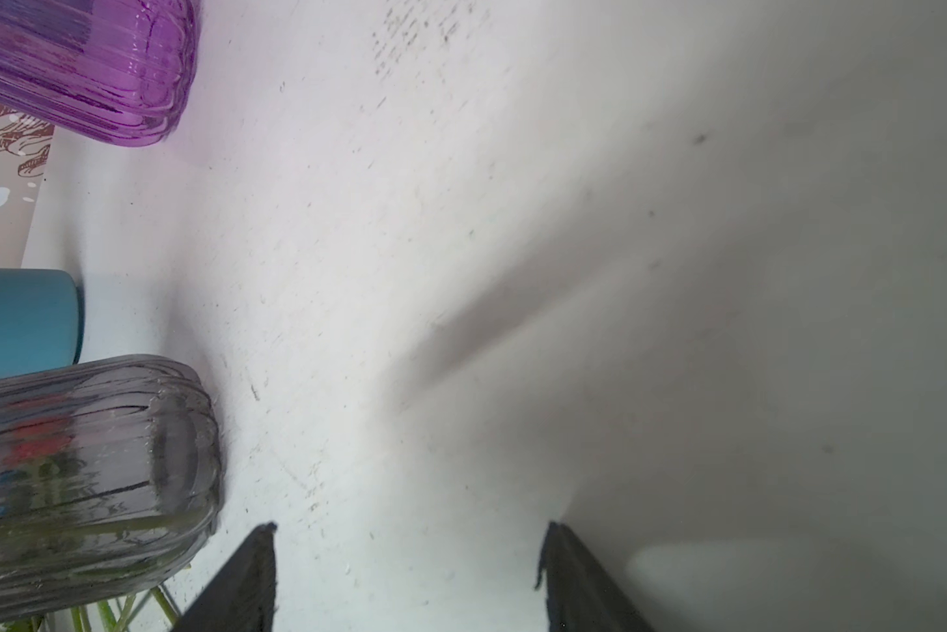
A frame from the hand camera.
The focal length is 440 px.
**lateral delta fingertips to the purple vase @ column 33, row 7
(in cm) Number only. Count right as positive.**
-17.9

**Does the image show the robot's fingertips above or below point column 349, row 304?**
below

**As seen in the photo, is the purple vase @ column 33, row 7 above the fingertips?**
yes

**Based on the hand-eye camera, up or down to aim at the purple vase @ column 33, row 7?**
up

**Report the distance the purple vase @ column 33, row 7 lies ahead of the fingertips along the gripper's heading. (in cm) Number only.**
18.7

